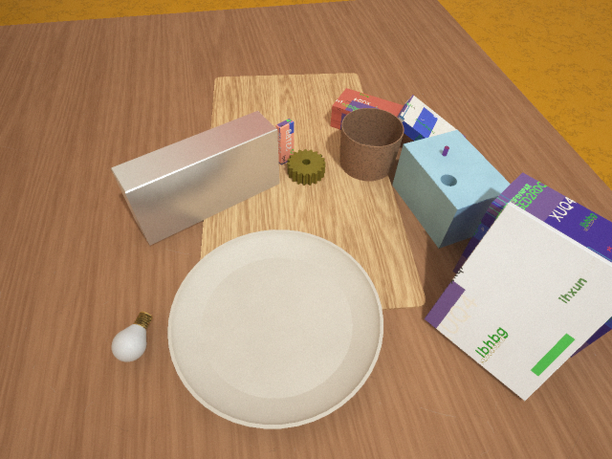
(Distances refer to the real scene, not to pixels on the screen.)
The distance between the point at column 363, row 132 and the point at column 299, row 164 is 91 millimeters.
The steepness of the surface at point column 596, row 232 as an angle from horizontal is 0 deg.
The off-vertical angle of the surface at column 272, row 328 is 90 deg.
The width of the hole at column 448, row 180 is 15 millimeters.
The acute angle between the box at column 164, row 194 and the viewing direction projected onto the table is 53 deg.
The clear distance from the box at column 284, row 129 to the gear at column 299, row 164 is 4 millimeters.
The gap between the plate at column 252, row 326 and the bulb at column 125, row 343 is 16 millimeters.
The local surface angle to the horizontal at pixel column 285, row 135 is 90 deg.
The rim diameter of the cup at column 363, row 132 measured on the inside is 64 millimeters.
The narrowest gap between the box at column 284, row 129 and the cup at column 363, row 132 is 51 millimeters.
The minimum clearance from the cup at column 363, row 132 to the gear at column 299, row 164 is 19 millimeters.
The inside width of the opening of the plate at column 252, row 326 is 170 millimeters.
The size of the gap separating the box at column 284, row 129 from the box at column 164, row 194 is 17 millimeters.
